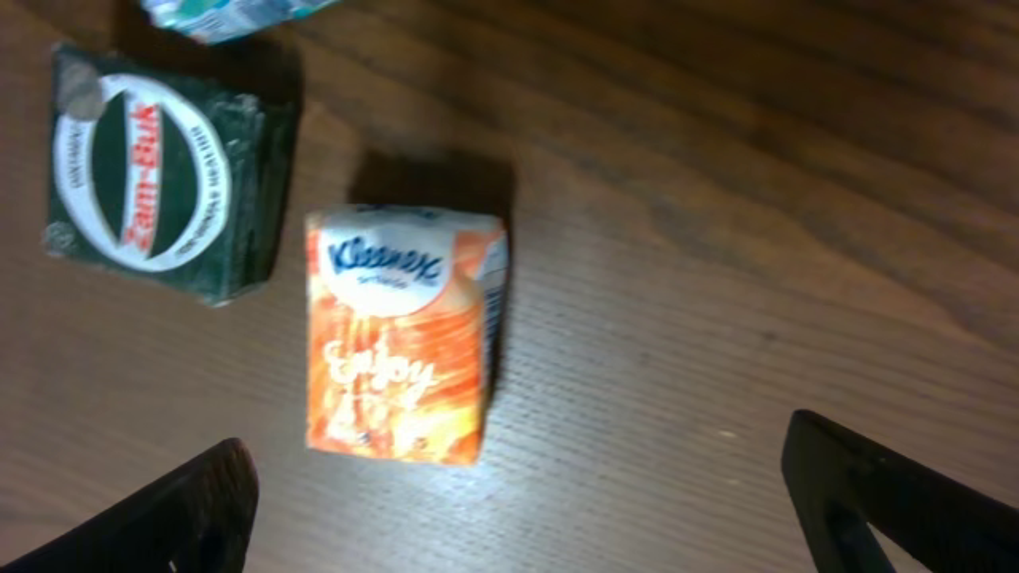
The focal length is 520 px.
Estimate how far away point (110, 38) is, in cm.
16.4
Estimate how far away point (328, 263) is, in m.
0.138
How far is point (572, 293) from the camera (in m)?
0.165
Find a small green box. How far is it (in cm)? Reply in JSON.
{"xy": [171, 144], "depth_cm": 14.5}
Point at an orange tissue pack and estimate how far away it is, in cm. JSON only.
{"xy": [408, 263], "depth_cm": 13.6}
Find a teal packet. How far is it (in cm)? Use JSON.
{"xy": [242, 23], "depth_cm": 13.6}
